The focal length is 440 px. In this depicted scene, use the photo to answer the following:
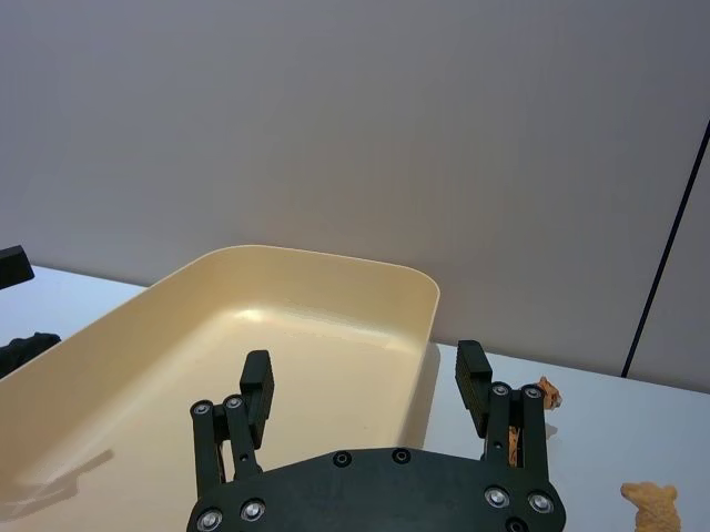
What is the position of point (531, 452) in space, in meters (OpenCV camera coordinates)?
(0.052, 0.055, 0.127)

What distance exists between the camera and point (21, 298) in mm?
535

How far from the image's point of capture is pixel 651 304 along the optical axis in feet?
1.258

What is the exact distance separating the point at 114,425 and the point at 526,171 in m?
0.398

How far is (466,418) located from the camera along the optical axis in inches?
14.39

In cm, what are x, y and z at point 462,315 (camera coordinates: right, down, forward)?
(11.1, 5.0, 44.6)

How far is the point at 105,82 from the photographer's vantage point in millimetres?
454

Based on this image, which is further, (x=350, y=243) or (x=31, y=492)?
(x=350, y=243)

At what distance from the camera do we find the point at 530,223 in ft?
1.268

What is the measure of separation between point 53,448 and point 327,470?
304 millimetres

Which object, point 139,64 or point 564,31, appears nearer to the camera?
point 564,31

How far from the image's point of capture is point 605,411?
1.234 ft

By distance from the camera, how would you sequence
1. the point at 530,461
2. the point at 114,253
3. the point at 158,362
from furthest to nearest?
the point at 114,253 → the point at 158,362 → the point at 530,461

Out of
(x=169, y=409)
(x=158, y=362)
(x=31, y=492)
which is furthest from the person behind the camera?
(x=158, y=362)

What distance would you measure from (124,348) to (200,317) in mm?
96

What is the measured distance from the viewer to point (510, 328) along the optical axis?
1.429 feet

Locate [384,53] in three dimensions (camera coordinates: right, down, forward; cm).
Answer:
(2.6, -17.8, 36.3)

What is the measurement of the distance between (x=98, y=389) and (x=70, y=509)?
3.36 inches

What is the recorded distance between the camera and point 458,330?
455 mm

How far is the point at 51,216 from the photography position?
1.848ft

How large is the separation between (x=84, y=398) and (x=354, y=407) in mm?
213

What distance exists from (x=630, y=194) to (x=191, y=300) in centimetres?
40.8
